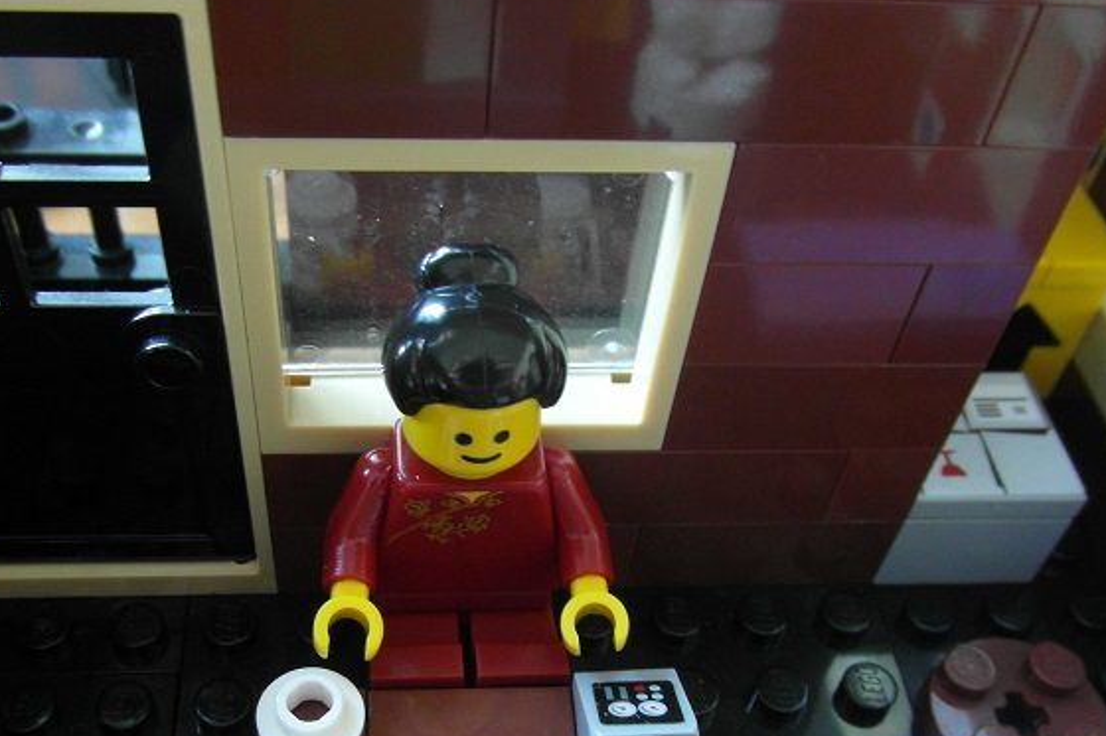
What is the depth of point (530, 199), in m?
0.08
